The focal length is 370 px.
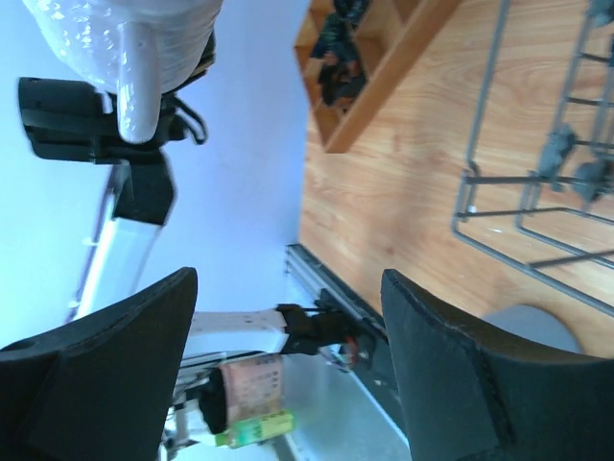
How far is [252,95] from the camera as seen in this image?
82.0cm

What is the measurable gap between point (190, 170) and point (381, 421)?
63.0cm

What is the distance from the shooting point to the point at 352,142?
66.1cm

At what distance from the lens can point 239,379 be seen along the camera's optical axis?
0.994 meters

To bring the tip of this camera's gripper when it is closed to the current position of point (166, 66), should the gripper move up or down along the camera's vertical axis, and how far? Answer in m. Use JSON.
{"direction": "up", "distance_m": 0.109}

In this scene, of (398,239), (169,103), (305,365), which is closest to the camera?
(169,103)

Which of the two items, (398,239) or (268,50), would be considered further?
(268,50)

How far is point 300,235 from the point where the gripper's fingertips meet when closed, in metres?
0.769

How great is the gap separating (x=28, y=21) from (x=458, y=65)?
27.47 inches

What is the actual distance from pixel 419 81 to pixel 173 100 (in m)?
0.332

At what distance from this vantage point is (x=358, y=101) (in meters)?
0.558

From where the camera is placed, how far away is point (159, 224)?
0.413m

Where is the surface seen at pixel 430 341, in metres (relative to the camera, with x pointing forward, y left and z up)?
(0.091, -0.031, -0.028)

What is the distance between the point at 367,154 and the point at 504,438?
1.944 ft

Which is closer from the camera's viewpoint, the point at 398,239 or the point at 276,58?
the point at 398,239

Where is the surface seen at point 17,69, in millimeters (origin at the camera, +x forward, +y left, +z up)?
(643, 499, 276)

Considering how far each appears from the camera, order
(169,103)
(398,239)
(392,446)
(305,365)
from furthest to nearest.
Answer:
(305,365)
(392,446)
(398,239)
(169,103)

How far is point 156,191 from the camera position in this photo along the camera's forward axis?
389mm

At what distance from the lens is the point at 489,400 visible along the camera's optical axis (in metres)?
0.062

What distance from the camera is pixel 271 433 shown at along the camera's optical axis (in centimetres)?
100.1

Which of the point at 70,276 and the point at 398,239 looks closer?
the point at 398,239

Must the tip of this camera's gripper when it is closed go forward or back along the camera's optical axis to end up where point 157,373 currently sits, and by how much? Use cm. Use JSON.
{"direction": "back", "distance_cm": 4.0}

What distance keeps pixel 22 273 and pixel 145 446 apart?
0.824 meters

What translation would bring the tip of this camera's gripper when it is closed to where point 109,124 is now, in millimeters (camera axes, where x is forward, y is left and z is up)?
(193, 173, 115)

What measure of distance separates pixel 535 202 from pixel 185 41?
351 mm

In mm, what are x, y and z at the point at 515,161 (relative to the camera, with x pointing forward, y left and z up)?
(389, -222, 69)

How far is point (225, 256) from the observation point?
932 millimetres
